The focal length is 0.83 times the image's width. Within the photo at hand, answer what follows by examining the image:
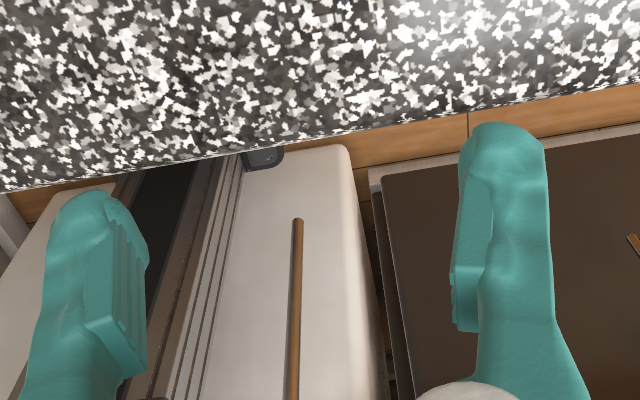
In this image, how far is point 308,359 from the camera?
0.909 meters

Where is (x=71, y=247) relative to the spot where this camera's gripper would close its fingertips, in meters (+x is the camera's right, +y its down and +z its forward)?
(-0.044, 0.011, -0.014)

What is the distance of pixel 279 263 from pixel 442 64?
842mm

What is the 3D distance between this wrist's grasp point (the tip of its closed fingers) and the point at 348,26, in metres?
0.199

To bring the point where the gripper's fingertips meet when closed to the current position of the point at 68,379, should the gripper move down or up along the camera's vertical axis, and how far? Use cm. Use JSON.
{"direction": "down", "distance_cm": 2.9}

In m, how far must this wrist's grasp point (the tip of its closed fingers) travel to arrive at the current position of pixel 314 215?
1.091

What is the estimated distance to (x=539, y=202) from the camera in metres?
0.094

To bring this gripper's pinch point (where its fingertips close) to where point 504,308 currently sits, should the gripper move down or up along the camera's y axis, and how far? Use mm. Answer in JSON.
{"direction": "down", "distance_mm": 17}

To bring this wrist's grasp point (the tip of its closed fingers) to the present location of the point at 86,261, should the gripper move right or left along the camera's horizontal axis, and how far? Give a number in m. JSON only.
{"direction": "left", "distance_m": 0.040}

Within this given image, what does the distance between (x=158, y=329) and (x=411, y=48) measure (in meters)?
0.562

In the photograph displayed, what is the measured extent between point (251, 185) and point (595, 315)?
0.815 metres

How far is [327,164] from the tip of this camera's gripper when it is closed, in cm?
124.7

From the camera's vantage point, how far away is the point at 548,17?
0.295 meters

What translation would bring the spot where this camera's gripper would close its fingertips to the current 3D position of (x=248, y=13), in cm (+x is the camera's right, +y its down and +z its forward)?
(-3.3, -10.0, 16.9)

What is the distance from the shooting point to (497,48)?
1.001ft

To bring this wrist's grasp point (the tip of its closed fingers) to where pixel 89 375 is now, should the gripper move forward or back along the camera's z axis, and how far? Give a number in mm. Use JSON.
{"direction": "back", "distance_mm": 37}

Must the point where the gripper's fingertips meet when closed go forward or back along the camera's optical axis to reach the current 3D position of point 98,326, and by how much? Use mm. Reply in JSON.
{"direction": "back", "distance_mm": 32}

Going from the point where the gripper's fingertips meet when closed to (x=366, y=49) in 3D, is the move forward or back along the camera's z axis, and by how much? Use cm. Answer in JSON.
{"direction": "forward", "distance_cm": 18.2}

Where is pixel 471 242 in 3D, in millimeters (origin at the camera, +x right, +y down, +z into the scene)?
(25, 7, 88)

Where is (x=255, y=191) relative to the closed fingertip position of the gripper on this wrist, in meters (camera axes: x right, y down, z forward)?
(-0.155, -0.020, 1.212)
